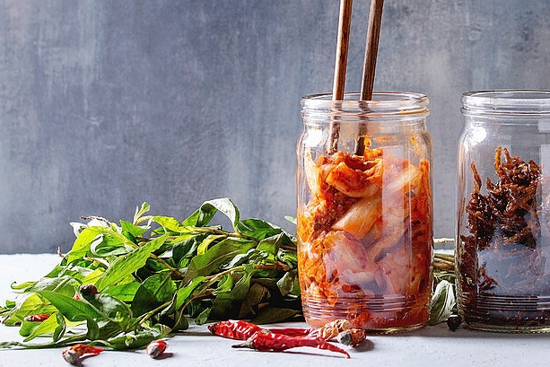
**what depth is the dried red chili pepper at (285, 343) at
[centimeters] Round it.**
71 cm

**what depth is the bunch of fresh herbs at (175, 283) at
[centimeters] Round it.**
75 cm

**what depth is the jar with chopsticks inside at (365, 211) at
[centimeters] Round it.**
70 cm

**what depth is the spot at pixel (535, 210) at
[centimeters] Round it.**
71 cm

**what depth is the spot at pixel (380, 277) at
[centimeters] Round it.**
71 cm

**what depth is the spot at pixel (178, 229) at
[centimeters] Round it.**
79 cm

